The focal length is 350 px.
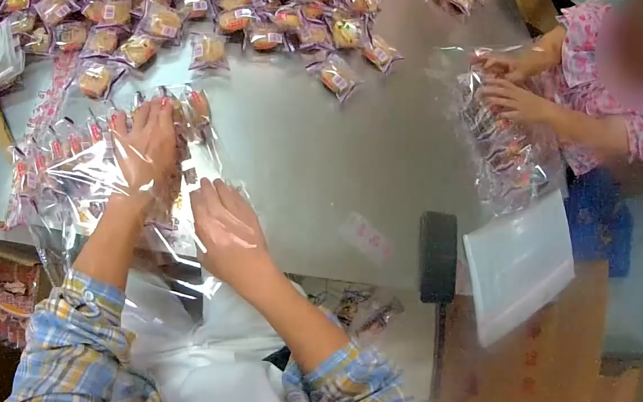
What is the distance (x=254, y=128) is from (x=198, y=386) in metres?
0.42

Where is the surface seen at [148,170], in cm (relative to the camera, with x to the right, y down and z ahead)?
(-21.4, -4.0, 39.5)

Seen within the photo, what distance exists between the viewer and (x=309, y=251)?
1.803 feet

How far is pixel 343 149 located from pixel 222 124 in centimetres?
21.5

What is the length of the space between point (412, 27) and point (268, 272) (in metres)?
0.75

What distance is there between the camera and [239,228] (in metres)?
0.42

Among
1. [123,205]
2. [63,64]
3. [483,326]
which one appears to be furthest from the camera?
[483,326]

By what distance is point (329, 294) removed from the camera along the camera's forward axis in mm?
1199

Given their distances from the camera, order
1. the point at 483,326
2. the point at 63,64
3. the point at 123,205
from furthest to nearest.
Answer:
the point at 483,326
the point at 63,64
the point at 123,205

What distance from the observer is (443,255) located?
0.62m

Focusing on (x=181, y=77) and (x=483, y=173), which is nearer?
(x=181, y=77)

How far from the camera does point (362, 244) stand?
58.3 centimetres

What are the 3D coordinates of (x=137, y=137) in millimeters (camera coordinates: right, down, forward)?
(-234, -86, 399)

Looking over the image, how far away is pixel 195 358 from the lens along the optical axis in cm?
47.0

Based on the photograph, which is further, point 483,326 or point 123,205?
point 483,326

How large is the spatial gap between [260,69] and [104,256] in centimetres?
43.7

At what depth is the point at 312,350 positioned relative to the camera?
374 millimetres

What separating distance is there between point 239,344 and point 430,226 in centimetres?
39.3

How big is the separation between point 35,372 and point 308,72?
24.63 inches

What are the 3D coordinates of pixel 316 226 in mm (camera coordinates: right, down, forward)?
(-7, 41, 565)

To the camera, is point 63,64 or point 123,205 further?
point 63,64

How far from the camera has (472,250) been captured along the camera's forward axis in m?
0.64

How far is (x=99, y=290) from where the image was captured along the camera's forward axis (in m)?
0.30
